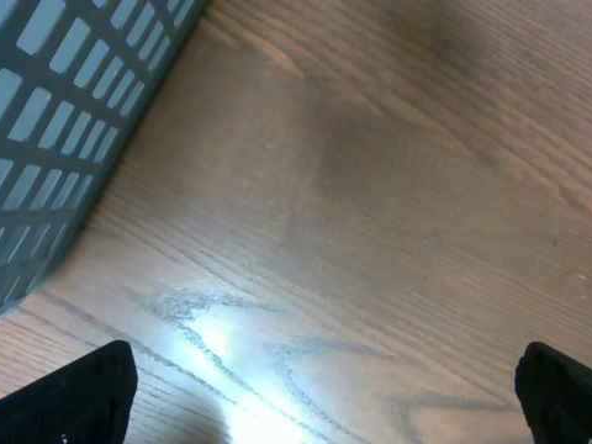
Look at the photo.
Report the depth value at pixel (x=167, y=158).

approximately 13.3 inches

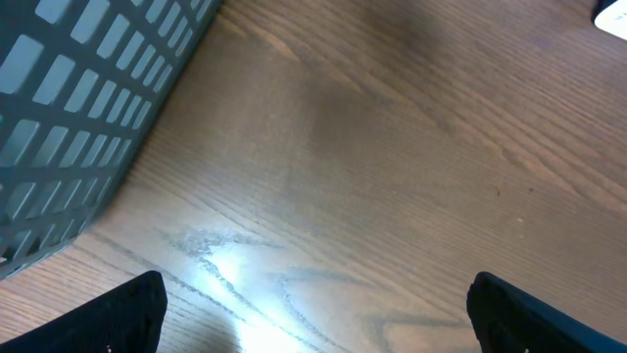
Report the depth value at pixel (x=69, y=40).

approximately 6.1 inches

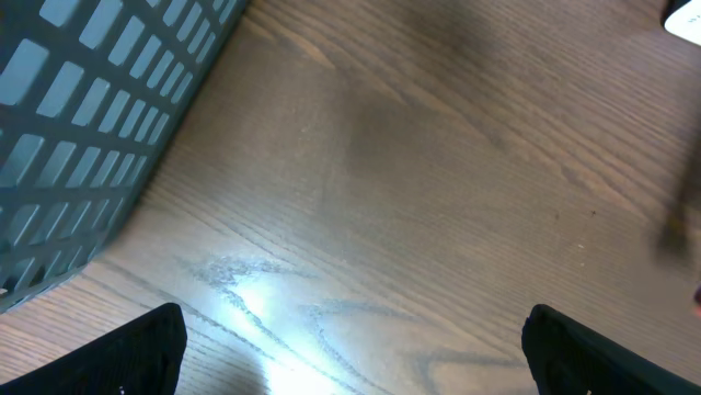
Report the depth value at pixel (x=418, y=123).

approximately 13.5 inches

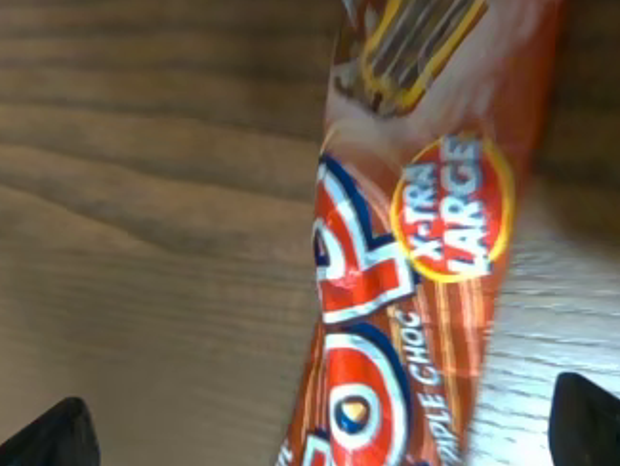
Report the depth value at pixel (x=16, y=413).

approximately 8.5 inches

